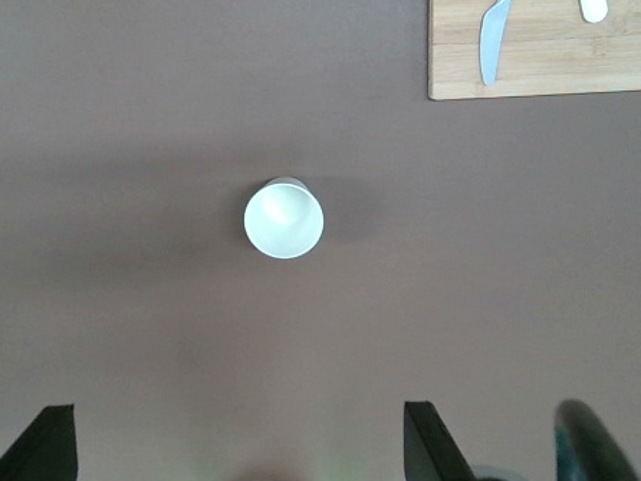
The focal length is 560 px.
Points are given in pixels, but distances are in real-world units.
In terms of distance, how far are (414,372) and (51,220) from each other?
0.463m

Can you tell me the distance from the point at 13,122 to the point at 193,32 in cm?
22.2

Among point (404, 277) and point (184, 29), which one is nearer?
point (184, 29)

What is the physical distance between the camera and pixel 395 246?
25.12 inches

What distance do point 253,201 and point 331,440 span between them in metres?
0.342

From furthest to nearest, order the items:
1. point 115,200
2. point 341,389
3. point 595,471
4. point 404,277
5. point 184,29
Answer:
1. point 341,389
2. point 404,277
3. point 115,200
4. point 184,29
5. point 595,471

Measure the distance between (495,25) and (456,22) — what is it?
0.127ft

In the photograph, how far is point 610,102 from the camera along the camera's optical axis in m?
0.598

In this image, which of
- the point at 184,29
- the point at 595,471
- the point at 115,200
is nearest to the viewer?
the point at 595,471

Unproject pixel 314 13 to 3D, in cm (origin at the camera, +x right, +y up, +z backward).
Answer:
(-0.7, 23.2, -55.7)

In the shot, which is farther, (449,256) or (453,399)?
(453,399)

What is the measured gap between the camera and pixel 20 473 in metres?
0.115

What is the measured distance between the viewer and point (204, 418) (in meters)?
0.697

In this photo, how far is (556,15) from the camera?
55.9 cm

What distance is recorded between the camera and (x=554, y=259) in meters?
0.650

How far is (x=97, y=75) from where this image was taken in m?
0.564

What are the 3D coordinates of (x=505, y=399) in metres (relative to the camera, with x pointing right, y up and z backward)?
(0.223, -0.193, -0.705)

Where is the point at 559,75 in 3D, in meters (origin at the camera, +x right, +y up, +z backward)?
(0.244, 0.170, -0.579)

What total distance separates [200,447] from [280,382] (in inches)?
5.51

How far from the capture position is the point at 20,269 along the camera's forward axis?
627mm

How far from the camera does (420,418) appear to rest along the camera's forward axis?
14.3cm

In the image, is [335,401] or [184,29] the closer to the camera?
[184,29]

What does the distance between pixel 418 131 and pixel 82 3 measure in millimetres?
377
